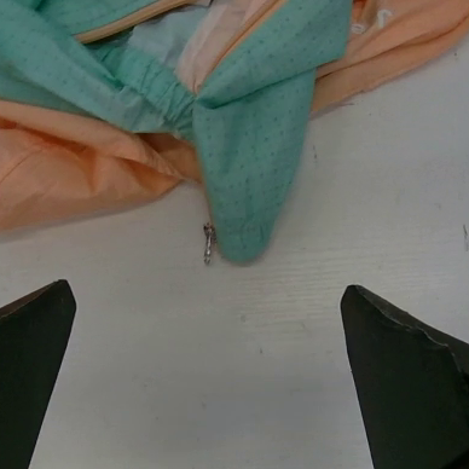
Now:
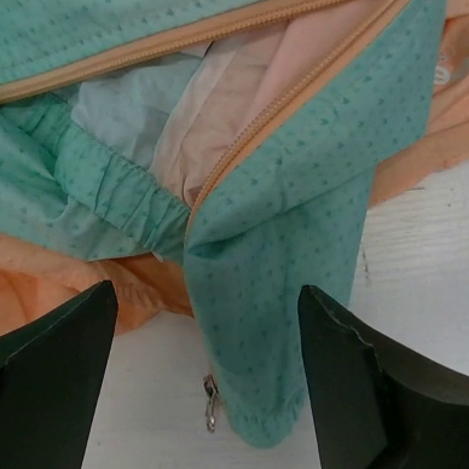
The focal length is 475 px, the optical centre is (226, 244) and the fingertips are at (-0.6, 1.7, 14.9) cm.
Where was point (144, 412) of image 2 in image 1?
[161, 257]
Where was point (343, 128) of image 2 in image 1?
[286, 35]
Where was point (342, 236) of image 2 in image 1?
[291, 110]
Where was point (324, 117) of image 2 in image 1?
[275, 28]
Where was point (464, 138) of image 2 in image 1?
[375, 68]
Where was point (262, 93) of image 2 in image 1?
[242, 24]
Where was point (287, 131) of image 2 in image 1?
[254, 35]
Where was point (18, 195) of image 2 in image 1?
[96, 79]
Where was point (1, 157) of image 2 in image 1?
[85, 64]
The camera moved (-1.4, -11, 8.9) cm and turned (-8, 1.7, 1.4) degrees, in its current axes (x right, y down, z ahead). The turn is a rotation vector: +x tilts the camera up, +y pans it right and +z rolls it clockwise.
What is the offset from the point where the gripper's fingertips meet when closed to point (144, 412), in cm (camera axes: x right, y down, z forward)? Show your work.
In image 1: (161, 257)
Lens distortion: small
Corrected for the turn = (161, 257) rotated by (8, -1.7, -1.4) degrees = (146, 192)
Shift in y = 192 − 412 = -220 px
Pixels from centre = 192 − 244 = -52 px
Depth = (focal length × move down − pixels from centre × move ahead) ÷ shift = (475 × (-11) − (-52) × 8.9) ÷ (-220) = (-5225 − (-462.8)) ÷ (-220) = -4762.2 ÷ (-220) = 21.6 cm
Right of the camera = (x − centre x) × depth ÷ focal length = (144 − 226) × 21.6 ÷ 475 = -3.7 cm
Down from the camera = (y − centre y) × depth ÷ focal length = (412 − 244) × 21.6 ÷ 475 = 7.6 cm
Offset = (right, down, depth) − fingertips = (-3.7, 7.6, 21.6) − (-0.6, 1.7, 14.9) = (-3.1, 5.9, 6.7) cm
Would the fingertips close on that exact spot? no
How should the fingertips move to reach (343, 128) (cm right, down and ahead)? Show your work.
In image 1: (286, 35)
Lens distortion: small
Corrected for the turn = (286, 35) rotated by (8, -1.7, -1.4) degrees = (269, -50)
Shift in y = -50 − 128 = -178 px
Pixels from centre = -50 − 244 = -294 px
Depth = (focal length × move down − pixels from centre × move ahead) ÷ shift = (475 × (-11) − (-294) × 8.9) ÷ (-178) = (-5225 − (-2616.6)) ÷ (-178) = -2608.4 ÷ (-178) = 14.7 cm
Right of the camera = (x − centre x) × depth ÷ focal length = (343 − 226) × 14.7 ÷ 475 = 3.6 cm
Down from the camera = (y − centre y) × depth ÷ focal length = (128 − 244) × 14.7 ÷ 475 = -3.6 cm
Offset = (right, down, depth) − fingertips = (3.6, -3.6, 14.7) − (-0.6, 1.7, 14.9) = (4.2, -5.3, -0.2) cm
Would the fingertips close on that exact spot? no
